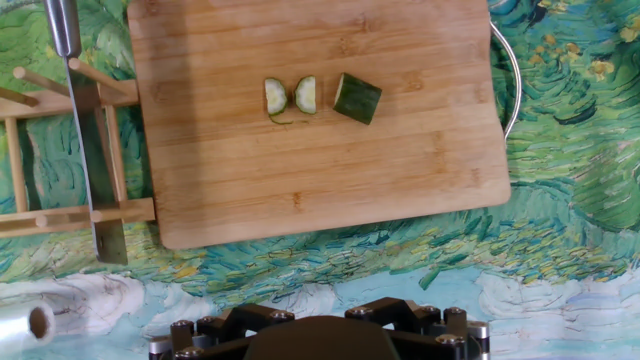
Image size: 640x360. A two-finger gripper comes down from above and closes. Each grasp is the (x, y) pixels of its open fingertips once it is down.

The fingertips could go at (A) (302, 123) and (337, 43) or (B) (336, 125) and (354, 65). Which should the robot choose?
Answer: B

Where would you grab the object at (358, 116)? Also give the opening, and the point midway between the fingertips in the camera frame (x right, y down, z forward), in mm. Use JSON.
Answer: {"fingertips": [[326, 89], [386, 110]], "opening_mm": 60, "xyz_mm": [31, -82, 426]}

